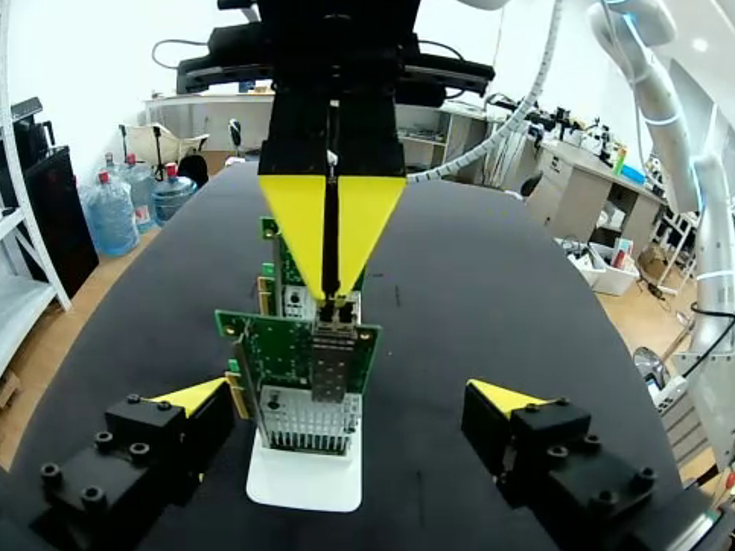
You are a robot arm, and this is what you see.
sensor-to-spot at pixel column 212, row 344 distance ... 0.275 m.
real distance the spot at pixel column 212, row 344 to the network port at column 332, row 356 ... 0.210 m.
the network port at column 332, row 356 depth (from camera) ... 0.117 m.
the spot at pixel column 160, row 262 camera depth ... 0.353 m.
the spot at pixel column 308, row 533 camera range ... 0.160 m.
